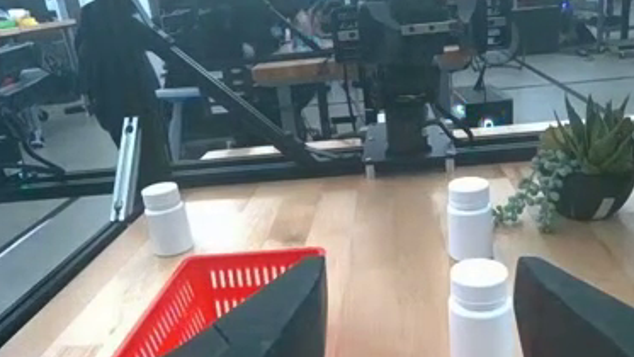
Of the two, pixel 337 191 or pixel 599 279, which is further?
pixel 337 191

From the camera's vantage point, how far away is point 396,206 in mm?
636

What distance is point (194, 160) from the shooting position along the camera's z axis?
2.850ft

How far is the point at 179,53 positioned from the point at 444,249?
0.449 metres

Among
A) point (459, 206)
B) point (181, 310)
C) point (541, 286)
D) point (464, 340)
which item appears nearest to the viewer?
point (541, 286)

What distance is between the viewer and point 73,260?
60.6 centimetres

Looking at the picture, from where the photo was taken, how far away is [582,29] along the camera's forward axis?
13.204 ft

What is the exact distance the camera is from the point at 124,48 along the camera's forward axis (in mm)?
758

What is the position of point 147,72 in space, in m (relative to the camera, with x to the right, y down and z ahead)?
(-0.225, -0.142, 0.772)

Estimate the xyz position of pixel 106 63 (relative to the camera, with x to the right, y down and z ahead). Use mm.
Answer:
(-285, -156, 791)

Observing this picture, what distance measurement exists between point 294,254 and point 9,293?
0.350 metres

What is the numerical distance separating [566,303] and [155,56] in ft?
2.526

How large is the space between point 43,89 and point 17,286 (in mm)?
420

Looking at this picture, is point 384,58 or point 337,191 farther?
point 337,191

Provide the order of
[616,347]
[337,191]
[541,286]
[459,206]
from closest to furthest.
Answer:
[616,347], [541,286], [459,206], [337,191]

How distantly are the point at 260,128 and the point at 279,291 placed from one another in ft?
2.256

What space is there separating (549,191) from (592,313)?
18.90 inches

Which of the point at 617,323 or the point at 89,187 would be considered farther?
the point at 89,187

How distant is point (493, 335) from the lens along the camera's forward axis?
12.89 inches

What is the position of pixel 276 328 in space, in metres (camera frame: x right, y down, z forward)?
(-0.005, 0.021, 0.075)

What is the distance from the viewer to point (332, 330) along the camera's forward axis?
1.380 ft

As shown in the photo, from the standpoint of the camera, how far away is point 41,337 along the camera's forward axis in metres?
0.477

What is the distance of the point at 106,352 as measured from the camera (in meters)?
0.438
